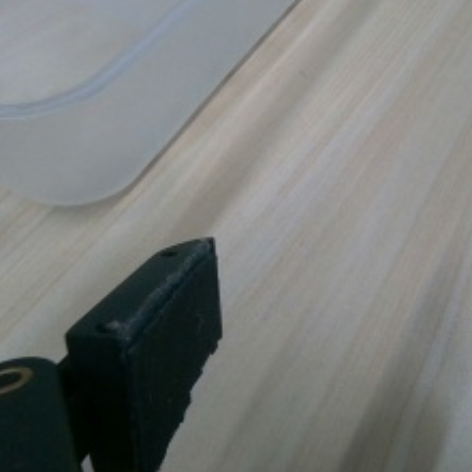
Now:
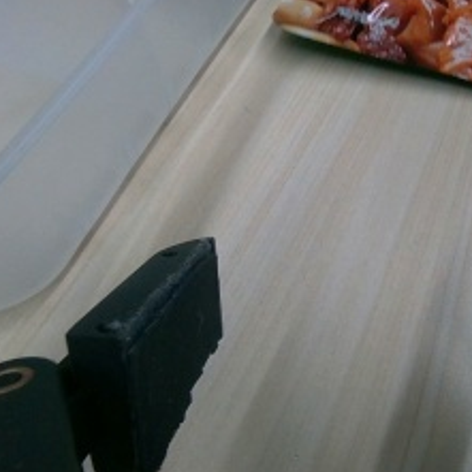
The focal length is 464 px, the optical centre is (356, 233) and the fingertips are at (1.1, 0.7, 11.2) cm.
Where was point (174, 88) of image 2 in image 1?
[239, 48]
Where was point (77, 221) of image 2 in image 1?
[152, 140]
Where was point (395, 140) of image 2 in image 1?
[433, 114]
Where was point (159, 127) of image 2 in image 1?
[225, 75]
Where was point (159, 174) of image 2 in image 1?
[220, 117]
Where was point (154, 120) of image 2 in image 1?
[222, 70]
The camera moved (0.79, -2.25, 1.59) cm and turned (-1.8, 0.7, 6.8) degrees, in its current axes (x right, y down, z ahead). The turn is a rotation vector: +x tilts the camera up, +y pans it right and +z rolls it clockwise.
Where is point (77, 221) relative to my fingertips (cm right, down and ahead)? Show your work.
Match in image 1: (152, 140)
Lens distortion: small
With the camera's turn undone = (152, 140) rotated by (1.8, -0.7, -6.8) degrees = (133, 150)
Shift in y = 150 - 221 = -71 px
Pixels from centre = 150 - 233 = -83 px
Depth = (focal length · move down - pixels from centre · move ahead) / shift = (464 · (-2.25) - (-83) · 1.59) / (-71) = (-1044 - (-131.97)) / (-71) = -912.03 / (-71) = 12.8 cm
Right of the camera = (x - centre x) · depth / focal length = (77 - 356) · 12.8 / 464 = -7.7 cm
Down from the camera = (y - centre y) · depth / focal length = (221 - 233) · 12.8 / 464 = -0.3 cm
From the fingertips = (right, down, depth) - fingertips = (-7.7, -0.3, 12.8) - (1.1, 0.7, 11.2) = (-8.8, -1.0, 1.6) cm
Would closing now pinch that exact spot? no
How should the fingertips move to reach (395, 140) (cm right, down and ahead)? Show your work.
Match in image 1: (433, 114)
Lens distortion: small
With the camera's turn undone = (433, 114) rotated by (1.8, -0.7, -6.8) degrees = (412, 91)
Shift in y = 91 - 140 = -49 px
Pixels from centre = 91 - 233 = -142 px
Depth = (focal length · move down - pixels from centre · move ahead) / shift = (464 · (-2.25) - (-142) · 1.59) / (-49) = (-1044 - (-225.78)) / (-49) = -818.22 / (-49) = 16.7 cm
Right of the camera = (x - centre x) · depth / focal length = (395 - 356) · 16.7 / 464 = 1.4 cm
Down from the camera = (y - centre y) · depth / focal length = (140 - 233) · 16.7 / 464 = -3.3 cm
From the fingertips = (right, down, depth) - fingertips = (1.4, -3.3, 16.7) - (1.1, 0.7, 11.2) = (0.3, -4.0, 5.5) cm
Would closing now pinch that exact spot? no
